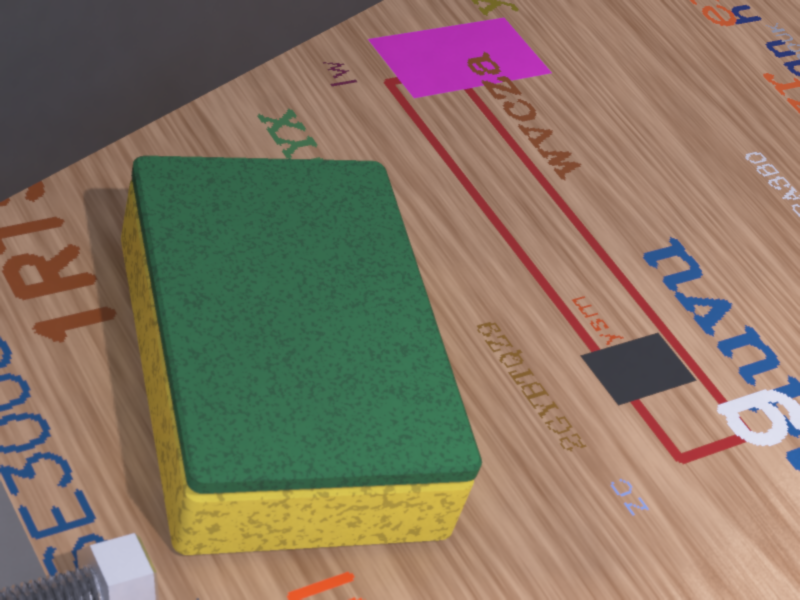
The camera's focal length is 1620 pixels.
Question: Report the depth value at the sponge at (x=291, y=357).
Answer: Somewhere near 379 millimeters.

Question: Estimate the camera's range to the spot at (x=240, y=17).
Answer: Estimated at 475 millimeters.

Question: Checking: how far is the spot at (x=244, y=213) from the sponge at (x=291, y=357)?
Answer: About 49 millimeters apart.

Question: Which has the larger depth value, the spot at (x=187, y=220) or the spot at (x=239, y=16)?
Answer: The spot at (x=239, y=16) is further.

